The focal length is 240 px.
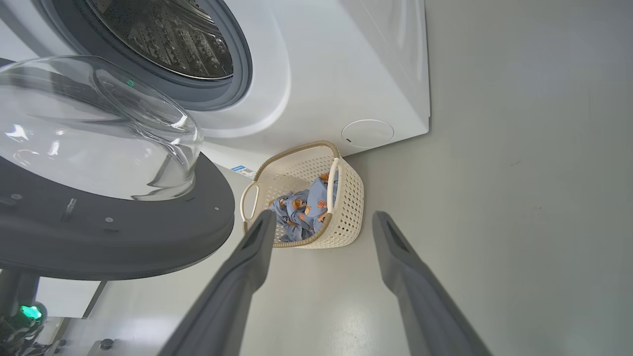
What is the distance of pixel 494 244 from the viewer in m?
0.35

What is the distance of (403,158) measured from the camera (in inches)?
20.24

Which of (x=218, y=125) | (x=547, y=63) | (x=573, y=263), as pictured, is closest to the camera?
(x=573, y=263)

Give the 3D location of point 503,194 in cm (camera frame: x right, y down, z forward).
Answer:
(28.6, 2.7, 36.7)

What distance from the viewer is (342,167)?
0.46m

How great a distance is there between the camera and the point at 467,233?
380 millimetres

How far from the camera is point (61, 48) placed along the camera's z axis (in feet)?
1.26

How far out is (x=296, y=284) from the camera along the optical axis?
22.70 inches

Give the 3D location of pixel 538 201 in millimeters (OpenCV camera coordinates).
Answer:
(314, 34, 333)

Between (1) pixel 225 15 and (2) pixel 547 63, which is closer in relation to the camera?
(1) pixel 225 15

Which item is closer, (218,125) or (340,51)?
(340,51)

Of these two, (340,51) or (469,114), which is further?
(469,114)

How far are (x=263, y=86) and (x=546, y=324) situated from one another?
0.53 m

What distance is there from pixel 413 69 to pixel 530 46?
0.691 ft

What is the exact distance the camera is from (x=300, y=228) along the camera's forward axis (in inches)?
22.19

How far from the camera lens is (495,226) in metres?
0.36

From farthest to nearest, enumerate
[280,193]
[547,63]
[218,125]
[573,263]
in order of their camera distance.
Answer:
[280,193]
[218,125]
[547,63]
[573,263]

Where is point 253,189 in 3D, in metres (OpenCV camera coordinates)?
(-0.161, 0.032, 0.625)

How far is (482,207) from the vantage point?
1.245 feet

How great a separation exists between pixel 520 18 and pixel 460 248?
464 millimetres

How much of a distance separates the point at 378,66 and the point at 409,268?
1.090 feet

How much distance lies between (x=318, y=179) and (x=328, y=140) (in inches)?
3.97

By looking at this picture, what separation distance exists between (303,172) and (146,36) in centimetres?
44.9
